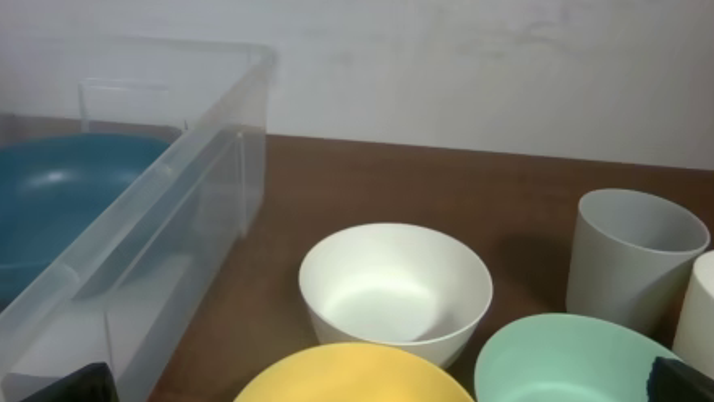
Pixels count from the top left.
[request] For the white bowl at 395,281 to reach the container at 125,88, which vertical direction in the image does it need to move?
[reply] up
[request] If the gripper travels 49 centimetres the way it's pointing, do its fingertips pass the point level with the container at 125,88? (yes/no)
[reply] yes
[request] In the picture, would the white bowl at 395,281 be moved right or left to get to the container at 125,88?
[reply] left
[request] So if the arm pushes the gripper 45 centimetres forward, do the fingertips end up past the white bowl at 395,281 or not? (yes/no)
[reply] yes
